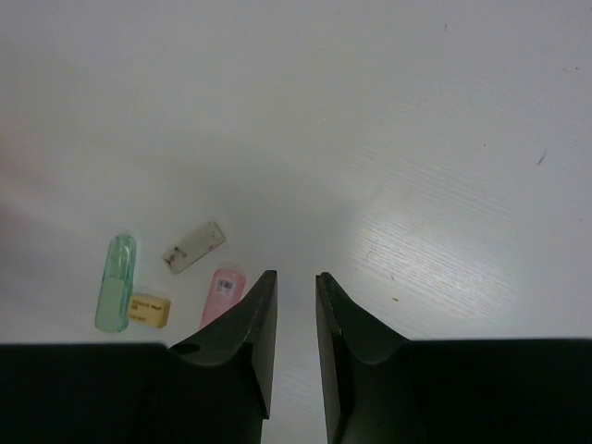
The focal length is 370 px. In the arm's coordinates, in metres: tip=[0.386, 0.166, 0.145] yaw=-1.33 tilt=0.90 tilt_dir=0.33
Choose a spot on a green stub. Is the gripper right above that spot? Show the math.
Green stub: at (115, 294)
Spot straight below the gripper: (320, 259)
Error right in the image ≈ -0.177 m
Error up in the image ≈ -0.030 m
Image right, in the arm's axes = (cos(yaw), sin(yaw)) = (cos(-1.33), sin(-1.33)) = (0.238, -0.971)
Image up, in the arm's axes = (-sin(yaw), cos(yaw)) = (0.971, 0.238)
Move = error right * image right + error up * image up = -0.177 * (0.238, -0.971) + (-0.030) * (0.971, 0.238) = (-0.071, 0.165) m
New position = tip + move = (0.386, 0.166) + (-0.071, 0.165) = (0.315, 0.331) m
Distance to move = sqrt((-0.071)^2 + 0.165^2) = 0.180 m
Lined up (within 0.02 m)? 0.180 >= 0.02, so no
